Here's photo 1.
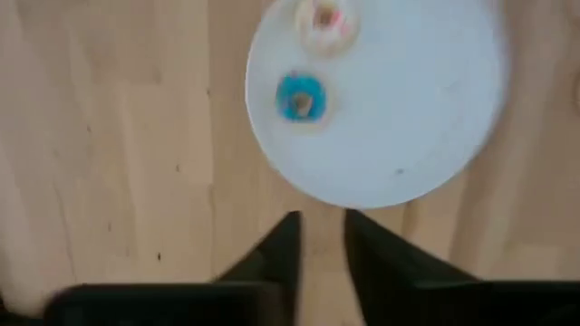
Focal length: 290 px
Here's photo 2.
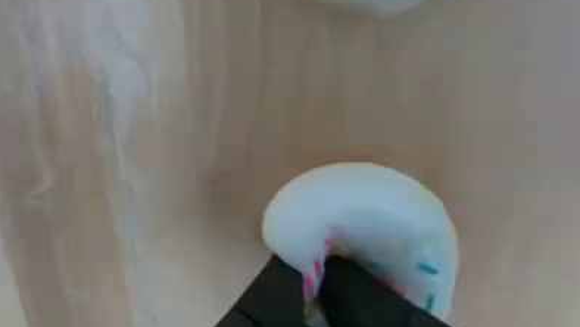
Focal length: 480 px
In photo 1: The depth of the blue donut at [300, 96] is 10.1 inches.
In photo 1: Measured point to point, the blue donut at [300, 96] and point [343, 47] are 2.2 inches apart.
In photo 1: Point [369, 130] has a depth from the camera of 10.7 inches.
